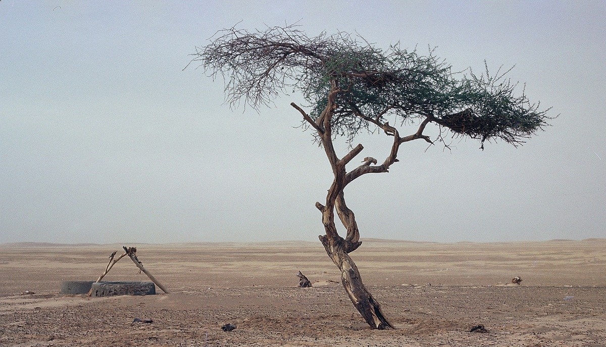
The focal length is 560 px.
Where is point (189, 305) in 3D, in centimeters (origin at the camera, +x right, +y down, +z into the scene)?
(-280, 325, 1377)

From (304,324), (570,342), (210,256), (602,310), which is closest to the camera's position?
(570,342)

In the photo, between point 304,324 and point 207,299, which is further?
point 207,299

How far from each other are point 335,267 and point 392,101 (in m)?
22.5

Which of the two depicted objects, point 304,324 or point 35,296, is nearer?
point 304,324

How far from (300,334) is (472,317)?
4.25 metres

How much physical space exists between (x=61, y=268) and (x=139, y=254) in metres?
32.6

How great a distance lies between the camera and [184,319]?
1167 centimetres

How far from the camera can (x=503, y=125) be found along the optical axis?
1261 cm

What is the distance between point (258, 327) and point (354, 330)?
1806mm

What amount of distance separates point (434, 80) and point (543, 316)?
5.62 m

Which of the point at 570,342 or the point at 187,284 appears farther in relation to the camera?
the point at 187,284

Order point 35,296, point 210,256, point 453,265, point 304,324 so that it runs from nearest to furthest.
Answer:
point 304,324, point 35,296, point 453,265, point 210,256

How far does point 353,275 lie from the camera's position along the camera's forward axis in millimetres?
10492

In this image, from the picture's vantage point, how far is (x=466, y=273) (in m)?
28.0

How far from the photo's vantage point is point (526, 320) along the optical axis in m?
11.6

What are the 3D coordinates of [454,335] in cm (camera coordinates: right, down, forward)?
(265, 283, 977)

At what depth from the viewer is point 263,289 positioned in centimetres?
1811

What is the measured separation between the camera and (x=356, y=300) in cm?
1036

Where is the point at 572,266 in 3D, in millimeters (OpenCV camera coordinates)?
(15460, 5346, 32125)

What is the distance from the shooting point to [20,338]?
9.59 metres

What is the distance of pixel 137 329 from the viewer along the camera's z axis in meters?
10.2

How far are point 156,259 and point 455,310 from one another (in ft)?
134
